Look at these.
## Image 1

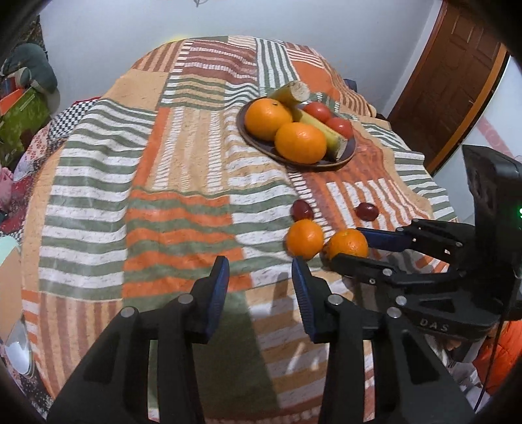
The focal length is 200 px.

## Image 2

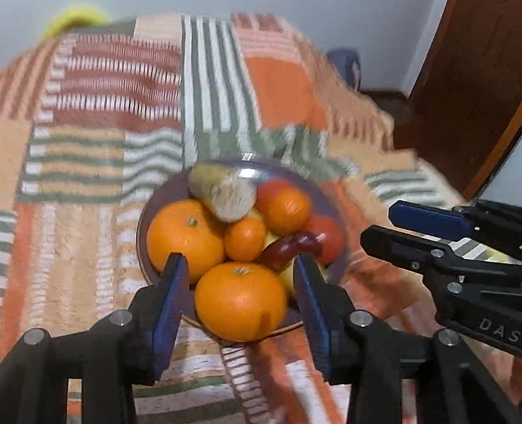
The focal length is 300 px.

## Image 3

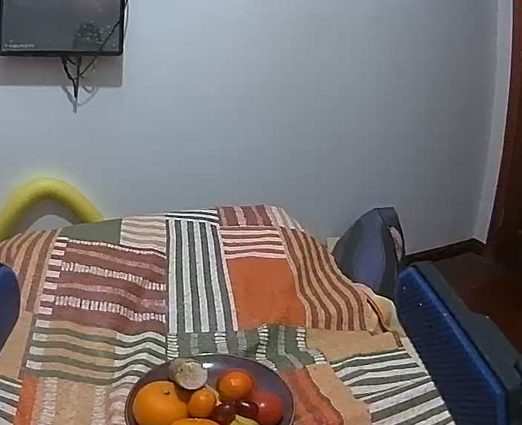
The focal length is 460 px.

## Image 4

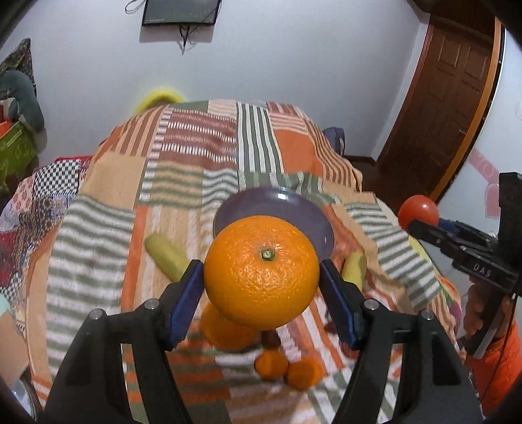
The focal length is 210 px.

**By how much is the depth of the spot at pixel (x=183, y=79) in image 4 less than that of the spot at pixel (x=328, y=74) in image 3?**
0.726m.

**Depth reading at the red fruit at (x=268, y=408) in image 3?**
~0.477m.

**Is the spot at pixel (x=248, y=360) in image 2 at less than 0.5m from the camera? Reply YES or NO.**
YES.

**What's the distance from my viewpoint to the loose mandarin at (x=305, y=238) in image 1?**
~0.161m.

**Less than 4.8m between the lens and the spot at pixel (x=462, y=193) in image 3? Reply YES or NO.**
YES.

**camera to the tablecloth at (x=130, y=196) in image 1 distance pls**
~0.177m.

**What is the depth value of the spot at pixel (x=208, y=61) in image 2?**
~0.443m.

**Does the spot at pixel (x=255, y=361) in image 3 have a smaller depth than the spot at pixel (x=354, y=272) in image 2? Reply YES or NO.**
NO.

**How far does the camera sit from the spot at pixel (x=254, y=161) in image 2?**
~0.331m.

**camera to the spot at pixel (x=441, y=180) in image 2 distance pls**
~0.443m.

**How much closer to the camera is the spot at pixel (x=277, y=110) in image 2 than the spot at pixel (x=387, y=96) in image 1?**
1.212m.

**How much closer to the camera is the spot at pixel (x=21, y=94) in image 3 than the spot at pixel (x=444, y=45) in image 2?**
0.313m.

